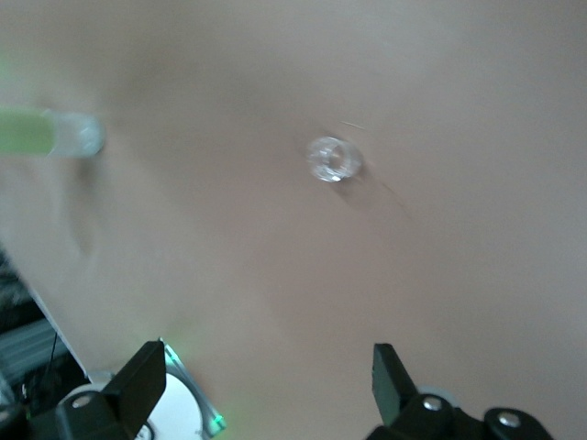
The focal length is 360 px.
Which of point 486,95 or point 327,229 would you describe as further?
point 327,229

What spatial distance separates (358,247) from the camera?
45.4 centimetres

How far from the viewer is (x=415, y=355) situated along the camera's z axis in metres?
0.441

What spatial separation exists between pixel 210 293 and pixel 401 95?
40.5 cm

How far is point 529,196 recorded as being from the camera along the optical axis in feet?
1.197

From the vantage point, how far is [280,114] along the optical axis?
0.475 metres

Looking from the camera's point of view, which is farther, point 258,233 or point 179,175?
point 179,175

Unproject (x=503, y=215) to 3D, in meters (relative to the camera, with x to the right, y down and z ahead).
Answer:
(0.223, -0.006, 0.378)

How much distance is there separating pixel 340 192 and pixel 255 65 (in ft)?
0.690

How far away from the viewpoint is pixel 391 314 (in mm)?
448

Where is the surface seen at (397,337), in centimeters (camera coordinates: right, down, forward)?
(12.9, 14.8, 44.9)

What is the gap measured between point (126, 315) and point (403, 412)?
27.07 inches

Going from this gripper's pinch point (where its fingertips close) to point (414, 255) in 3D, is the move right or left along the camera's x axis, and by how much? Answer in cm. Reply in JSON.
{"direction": "right", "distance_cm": 15.3}

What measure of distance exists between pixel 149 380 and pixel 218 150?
433 mm

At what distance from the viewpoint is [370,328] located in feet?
1.519

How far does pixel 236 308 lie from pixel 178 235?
0.156 metres

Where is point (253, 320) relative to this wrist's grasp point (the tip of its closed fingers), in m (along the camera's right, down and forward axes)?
(-0.054, 0.092, 0.380)

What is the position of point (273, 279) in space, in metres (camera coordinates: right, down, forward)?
(-0.032, 0.084, 0.517)

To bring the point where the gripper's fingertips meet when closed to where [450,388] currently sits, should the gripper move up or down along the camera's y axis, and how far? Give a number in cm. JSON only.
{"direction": "down", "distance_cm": 14.3}

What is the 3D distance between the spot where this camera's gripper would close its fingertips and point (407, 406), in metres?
0.073

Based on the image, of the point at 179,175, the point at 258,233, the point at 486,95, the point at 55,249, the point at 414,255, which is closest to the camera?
the point at 486,95

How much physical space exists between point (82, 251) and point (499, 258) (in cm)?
72.7

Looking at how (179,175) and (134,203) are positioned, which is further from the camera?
(134,203)

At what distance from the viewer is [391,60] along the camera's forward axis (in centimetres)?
40.4

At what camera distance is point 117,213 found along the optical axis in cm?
64.3

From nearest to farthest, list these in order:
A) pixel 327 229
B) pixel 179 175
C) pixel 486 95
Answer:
pixel 486 95 < pixel 327 229 < pixel 179 175

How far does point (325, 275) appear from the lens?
48.0cm
